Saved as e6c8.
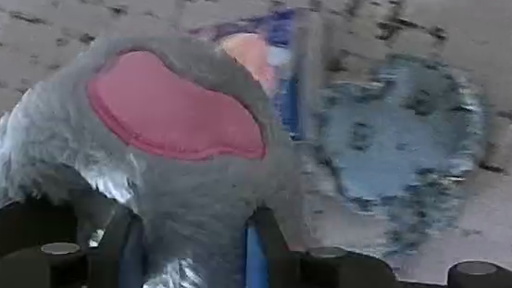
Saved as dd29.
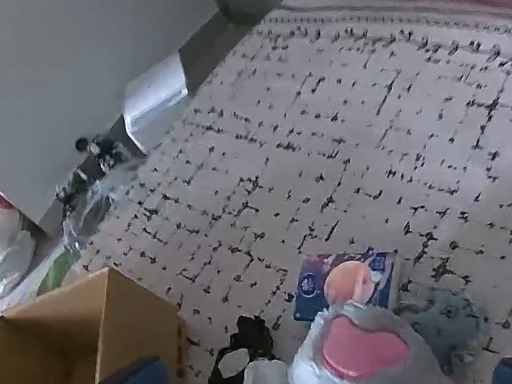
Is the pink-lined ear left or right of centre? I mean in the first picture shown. Left.
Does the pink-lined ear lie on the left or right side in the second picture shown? Right.
